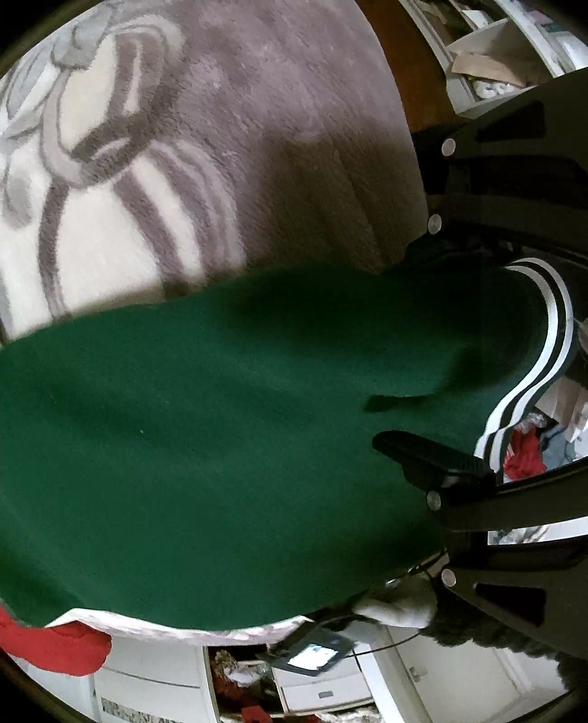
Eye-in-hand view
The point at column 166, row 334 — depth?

That's 0.149 m.

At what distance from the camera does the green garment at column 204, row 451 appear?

It's about 0.176 m away.

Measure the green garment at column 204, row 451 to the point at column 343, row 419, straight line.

0.097 m

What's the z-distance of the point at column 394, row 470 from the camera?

0.209 m or so.

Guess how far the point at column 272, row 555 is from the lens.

I'd estimate 0.210 m.

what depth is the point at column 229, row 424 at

I'd estimate 0.175 m.

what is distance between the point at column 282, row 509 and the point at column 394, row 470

roughly 0.095 m

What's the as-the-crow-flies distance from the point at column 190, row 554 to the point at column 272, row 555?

Straight line: 0.076 m.

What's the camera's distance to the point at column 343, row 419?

About 0.187 m.

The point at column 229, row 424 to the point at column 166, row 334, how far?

0.070 m

